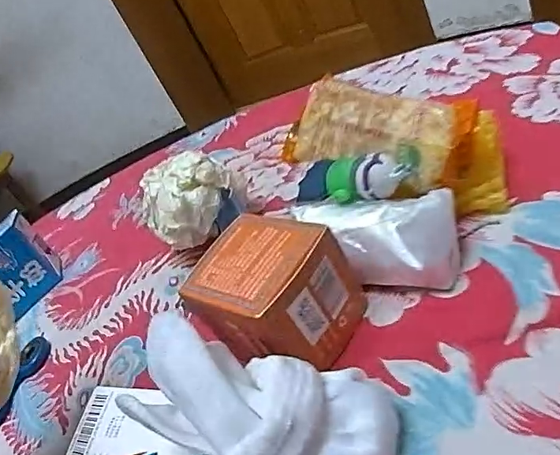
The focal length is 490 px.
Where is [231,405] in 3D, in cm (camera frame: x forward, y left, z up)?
(12.3, 1.4, -4.7)

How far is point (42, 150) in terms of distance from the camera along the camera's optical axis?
2.022 meters

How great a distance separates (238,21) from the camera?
6.117 ft

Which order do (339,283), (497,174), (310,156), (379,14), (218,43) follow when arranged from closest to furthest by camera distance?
(339,283), (497,174), (310,156), (379,14), (218,43)

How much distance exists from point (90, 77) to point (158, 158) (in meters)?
1.581

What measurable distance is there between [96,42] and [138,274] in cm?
169.5

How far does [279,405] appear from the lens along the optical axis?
0.410ft

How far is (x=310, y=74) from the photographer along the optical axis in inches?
76.68

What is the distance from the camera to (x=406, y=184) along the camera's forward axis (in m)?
0.191

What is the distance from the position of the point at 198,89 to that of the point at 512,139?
1.811m

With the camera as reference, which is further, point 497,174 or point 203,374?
point 497,174

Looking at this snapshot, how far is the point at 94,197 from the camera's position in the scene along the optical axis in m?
0.469

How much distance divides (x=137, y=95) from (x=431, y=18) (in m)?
1.118

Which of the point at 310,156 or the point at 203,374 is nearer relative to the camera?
the point at 203,374

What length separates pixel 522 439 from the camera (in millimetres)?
123

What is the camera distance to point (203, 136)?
438 millimetres

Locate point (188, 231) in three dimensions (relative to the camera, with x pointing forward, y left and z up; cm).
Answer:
(25.9, 4.9, -0.1)

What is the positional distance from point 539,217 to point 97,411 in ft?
0.697

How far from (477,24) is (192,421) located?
1721mm

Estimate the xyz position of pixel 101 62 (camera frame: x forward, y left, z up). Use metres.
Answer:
(1.739, 0.706, 0.664)

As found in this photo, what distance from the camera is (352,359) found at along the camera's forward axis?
6.98 inches

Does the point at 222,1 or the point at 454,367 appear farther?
the point at 222,1

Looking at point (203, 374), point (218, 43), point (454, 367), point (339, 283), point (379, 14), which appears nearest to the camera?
point (203, 374)
